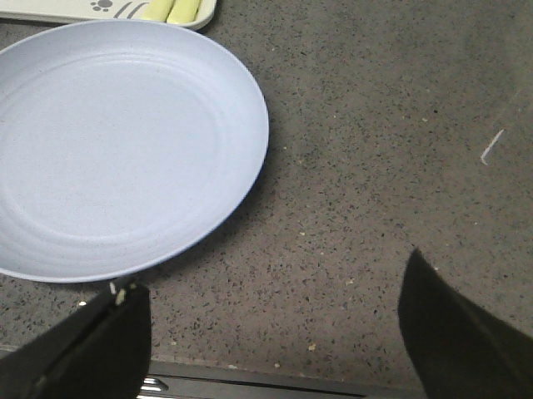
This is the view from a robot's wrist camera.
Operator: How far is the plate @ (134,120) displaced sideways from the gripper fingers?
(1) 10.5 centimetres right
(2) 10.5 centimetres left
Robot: (2)
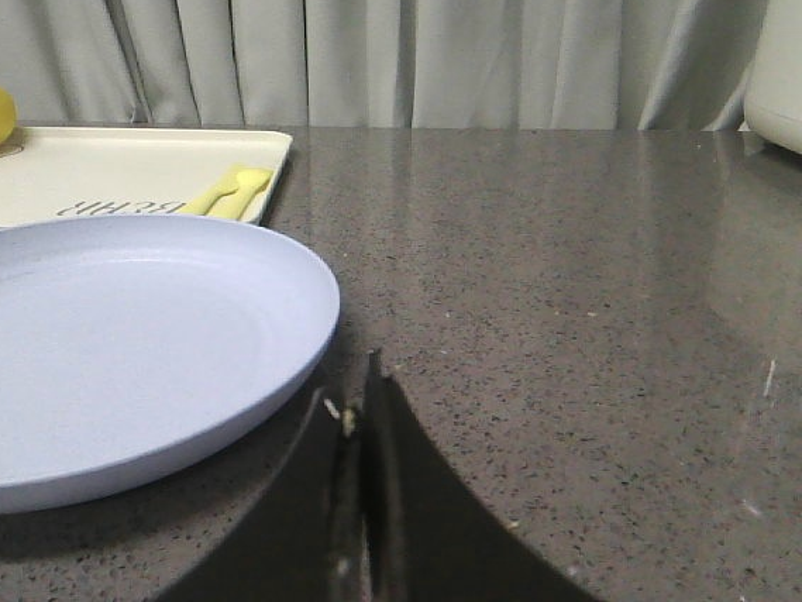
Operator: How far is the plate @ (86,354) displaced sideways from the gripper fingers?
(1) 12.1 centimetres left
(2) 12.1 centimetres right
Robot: (1)
